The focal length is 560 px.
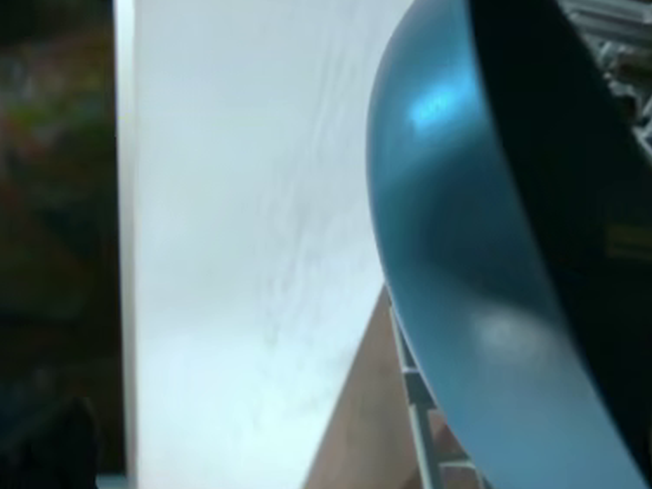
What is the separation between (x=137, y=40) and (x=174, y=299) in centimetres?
38.7

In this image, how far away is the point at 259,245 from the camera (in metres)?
0.767

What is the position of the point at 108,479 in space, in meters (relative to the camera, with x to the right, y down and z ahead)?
(-0.479, 0.519, 1.276)

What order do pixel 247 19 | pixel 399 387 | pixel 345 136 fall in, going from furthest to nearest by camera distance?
1. pixel 399 387
2. pixel 345 136
3. pixel 247 19

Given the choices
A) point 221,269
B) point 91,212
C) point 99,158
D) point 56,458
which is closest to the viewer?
point 56,458

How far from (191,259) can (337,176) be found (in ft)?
0.782

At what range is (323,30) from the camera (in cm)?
57.0

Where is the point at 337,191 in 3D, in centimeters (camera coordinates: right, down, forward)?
(1.5, -6.7, 71.0)

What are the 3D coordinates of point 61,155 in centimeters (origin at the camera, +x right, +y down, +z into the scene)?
(-92.4, -31.4, 201.9)

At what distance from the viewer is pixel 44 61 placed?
2073mm

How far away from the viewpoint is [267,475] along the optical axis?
1.226m

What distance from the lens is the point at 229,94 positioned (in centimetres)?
61.4

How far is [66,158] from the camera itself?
2.016 metres

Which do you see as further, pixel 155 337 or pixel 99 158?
pixel 99 158

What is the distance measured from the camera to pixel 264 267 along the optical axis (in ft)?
2.612

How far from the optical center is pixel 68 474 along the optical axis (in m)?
0.089

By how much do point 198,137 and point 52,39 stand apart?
1725 millimetres

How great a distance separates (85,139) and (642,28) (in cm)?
208.0

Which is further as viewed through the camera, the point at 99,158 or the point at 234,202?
the point at 99,158

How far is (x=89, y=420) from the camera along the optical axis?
0.318 ft

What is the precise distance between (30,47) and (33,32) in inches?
2.48

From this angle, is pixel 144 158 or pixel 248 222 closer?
pixel 144 158

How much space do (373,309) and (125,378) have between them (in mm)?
464
